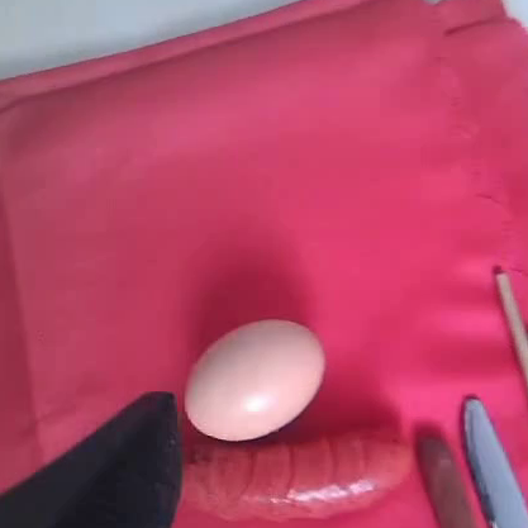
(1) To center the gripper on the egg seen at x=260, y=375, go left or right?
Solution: Left
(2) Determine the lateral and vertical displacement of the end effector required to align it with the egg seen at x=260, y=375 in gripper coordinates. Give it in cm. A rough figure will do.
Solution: 4 centimetres left / 5 centimetres down
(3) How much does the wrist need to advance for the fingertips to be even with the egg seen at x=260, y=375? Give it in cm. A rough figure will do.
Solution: 11 centimetres
